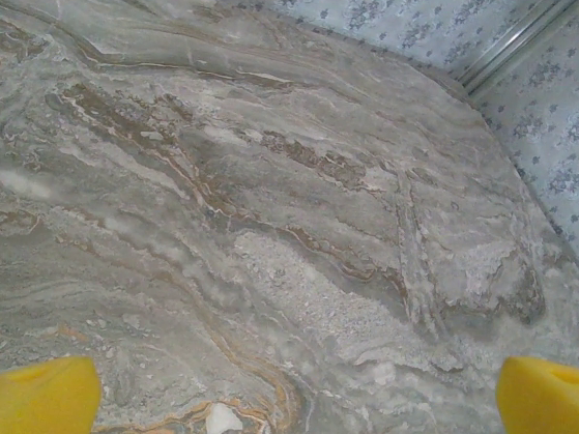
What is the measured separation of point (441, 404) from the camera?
1.033 feet

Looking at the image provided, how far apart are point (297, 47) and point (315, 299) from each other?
0.33 m

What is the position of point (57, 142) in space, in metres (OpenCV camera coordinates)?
(-0.150, -0.048, 0.263)

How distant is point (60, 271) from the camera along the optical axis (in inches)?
8.76

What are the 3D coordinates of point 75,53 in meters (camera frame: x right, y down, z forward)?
(-0.162, -0.124, 0.308)

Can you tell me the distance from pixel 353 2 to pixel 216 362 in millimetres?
495

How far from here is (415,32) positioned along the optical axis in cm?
62.8

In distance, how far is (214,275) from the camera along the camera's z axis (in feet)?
0.89

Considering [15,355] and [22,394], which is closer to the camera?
[22,394]

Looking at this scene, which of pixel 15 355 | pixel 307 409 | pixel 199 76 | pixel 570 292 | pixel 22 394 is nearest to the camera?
pixel 22 394

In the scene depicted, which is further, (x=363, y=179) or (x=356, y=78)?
(x=356, y=78)

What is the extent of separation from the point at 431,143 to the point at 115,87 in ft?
1.30

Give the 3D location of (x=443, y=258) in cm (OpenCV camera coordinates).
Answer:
(16.0, 4.3, 42.0)

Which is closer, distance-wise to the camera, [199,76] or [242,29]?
[199,76]

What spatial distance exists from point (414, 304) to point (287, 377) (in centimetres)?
15.3

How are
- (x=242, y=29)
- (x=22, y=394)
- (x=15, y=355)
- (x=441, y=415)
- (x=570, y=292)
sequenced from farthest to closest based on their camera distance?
(x=570, y=292), (x=242, y=29), (x=441, y=415), (x=15, y=355), (x=22, y=394)

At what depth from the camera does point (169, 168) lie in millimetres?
298

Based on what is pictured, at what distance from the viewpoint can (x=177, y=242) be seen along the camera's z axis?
0.27 m

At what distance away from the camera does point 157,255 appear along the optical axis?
0.26 m

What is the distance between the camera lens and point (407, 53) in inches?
26.03

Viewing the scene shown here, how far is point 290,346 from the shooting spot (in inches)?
10.73

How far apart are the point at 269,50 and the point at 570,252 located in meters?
0.57

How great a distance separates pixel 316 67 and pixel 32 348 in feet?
1.35
